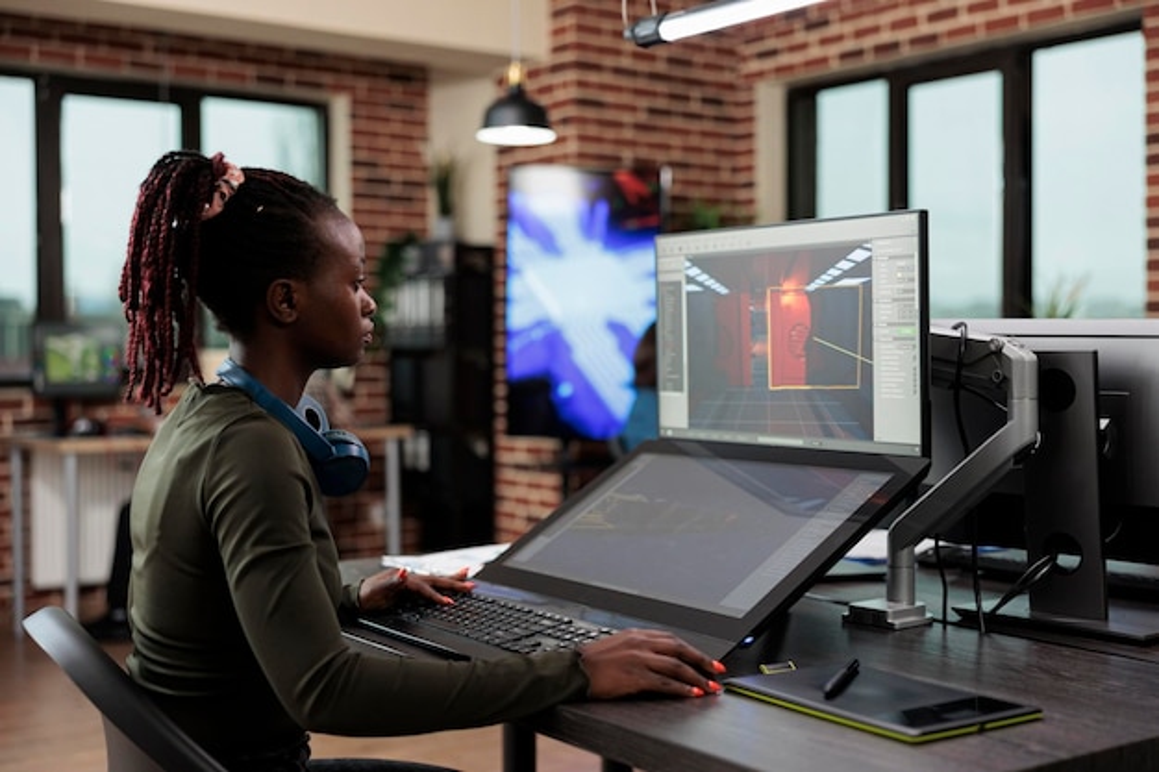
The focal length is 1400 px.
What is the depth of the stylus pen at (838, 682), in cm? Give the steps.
Edge pixels: (822, 697), (860, 662)
Real size across the view ≈ 5.3 cm
Size in the image = √((860 − 822)² + (697 − 662)²) = 52 px
Distance from the camera = focal length × real size / size in the image = 1400 × 5.3 / 52 = 142.7 cm
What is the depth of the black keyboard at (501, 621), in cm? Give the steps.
Edge pixels: (359, 619), (613, 631)
Real size across the view ≈ 30.8 cm
Size in the image = √((613 − 359)² + (631 − 619)²) = 254 px
Distance from the camera = focal length × real size / size in the image = 1400 × 30.8 / 254 = 169.8 cm
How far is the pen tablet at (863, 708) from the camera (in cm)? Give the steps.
Edge pixels: (724, 682), (1040, 716)
Real size across the view ≈ 31.2 cm
Size in the image = √((1040 − 724)² + (716 − 682)²) = 318 px
Distance from the camera = focal length × real size / size in the image = 1400 × 31.2 / 318 = 137.4 cm
